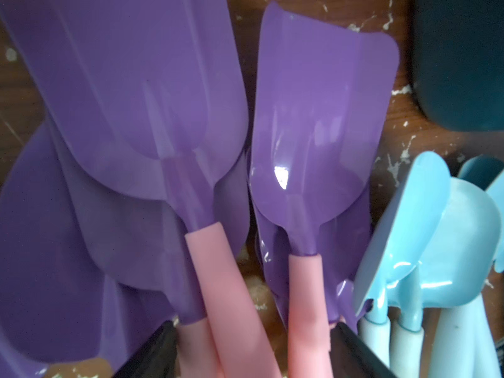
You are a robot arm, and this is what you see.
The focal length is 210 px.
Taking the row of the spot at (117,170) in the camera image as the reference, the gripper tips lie below it.
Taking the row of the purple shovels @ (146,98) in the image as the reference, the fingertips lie below it.
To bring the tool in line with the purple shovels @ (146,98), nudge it left.
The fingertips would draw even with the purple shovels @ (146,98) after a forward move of 4cm.
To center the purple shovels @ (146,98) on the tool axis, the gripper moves 4cm to the left and 8cm up.
